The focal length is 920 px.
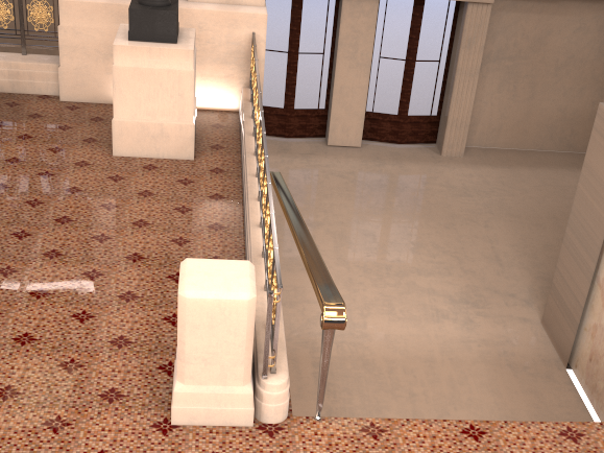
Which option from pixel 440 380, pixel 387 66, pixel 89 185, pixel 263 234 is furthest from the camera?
pixel 387 66

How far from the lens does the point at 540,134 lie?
17.7 meters

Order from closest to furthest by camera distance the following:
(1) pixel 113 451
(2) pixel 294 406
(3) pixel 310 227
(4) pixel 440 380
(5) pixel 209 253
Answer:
(1) pixel 113 451
(5) pixel 209 253
(2) pixel 294 406
(4) pixel 440 380
(3) pixel 310 227

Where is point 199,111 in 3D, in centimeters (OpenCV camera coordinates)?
(-101, -113, 930)

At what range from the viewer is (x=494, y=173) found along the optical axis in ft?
54.4

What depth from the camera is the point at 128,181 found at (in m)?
7.66

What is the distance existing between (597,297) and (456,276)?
9.01 feet

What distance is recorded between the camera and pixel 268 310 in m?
4.69

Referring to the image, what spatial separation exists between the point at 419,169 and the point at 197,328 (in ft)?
40.0

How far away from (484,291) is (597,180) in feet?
8.63

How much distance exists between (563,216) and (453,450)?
1095 cm

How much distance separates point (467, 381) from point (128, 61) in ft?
17.9

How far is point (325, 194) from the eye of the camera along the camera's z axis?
1513 centimetres

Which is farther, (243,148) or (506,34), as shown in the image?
(506,34)

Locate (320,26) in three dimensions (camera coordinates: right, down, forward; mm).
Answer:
(325, -3420, 16394)

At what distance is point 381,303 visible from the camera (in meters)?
12.1

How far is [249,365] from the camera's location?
189 inches

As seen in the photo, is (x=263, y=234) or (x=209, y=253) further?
(x=209, y=253)

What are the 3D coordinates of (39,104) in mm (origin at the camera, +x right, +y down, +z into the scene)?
(-2535, -1158, 9065)

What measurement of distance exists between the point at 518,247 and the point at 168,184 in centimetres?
771

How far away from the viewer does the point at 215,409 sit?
4.83m

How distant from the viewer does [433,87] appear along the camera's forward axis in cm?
1703

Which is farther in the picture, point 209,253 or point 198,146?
point 198,146
